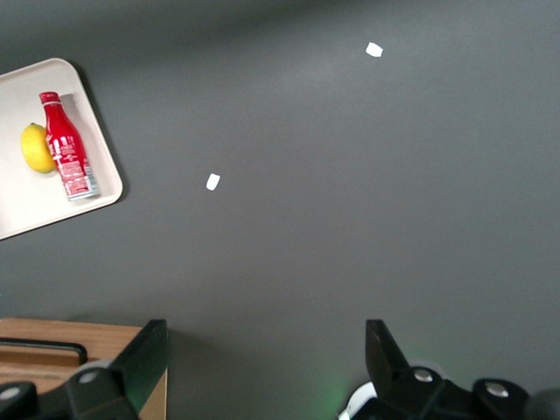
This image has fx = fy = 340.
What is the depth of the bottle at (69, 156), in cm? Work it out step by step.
Real span ≈ 18.9 cm
Endpoints: (47, 92), (83, 197)
Span in pixels = √((83 − 47)² + (197 − 92)²) = 111 px
Distance = focal length × real span ÷ span in pixels = 340 × 18.9 ÷ 111 = 57.9 cm
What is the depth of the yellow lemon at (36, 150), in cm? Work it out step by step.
Real span ≈ 8.4 cm
Endpoints: (29, 125), (43, 173)
Span in pixels = √((43 − 29)² + (173 − 125)²) = 50 px
Distance = focal length × real span ÷ span in pixels = 340 × 8.4 ÷ 50 = 57.1 cm
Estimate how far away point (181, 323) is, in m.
0.67
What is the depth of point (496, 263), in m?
0.66
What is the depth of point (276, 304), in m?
0.66
